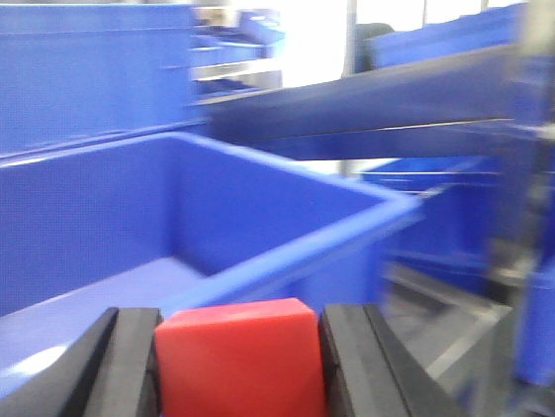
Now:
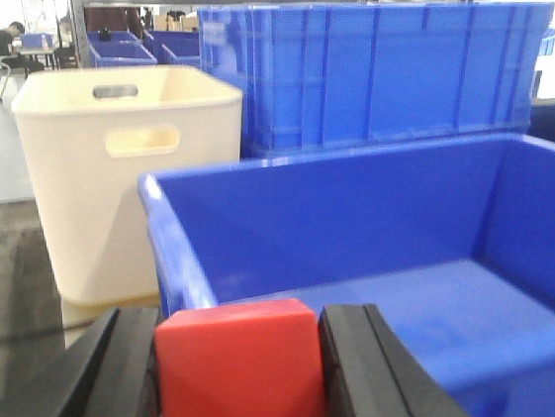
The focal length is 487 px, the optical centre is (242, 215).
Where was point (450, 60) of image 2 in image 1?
[99, 62]
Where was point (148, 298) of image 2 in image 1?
out of view
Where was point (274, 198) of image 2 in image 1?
out of view
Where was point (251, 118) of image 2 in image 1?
out of view
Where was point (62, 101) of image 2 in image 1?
out of view
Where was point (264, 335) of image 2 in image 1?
moved
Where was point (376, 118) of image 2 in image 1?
[28, 125]
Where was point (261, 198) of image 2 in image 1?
out of view
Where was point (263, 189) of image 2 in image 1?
out of view
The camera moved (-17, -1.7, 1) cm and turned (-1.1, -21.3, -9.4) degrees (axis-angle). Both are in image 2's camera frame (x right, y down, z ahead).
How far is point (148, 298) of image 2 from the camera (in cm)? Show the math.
Match in image 1: out of view, so can't triangulate
Depth ≈ 58.2 cm
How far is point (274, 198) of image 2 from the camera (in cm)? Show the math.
Match in image 1: out of view, so can't triangulate
Depth ≈ 53.7 cm
